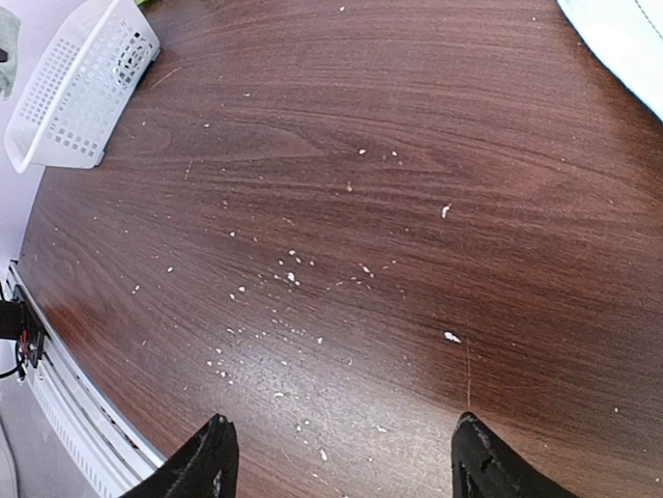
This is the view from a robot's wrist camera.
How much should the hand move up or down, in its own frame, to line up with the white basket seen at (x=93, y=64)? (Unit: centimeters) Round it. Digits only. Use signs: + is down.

-16

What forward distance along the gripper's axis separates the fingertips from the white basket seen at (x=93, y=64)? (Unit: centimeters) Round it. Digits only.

29

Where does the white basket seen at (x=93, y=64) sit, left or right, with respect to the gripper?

left

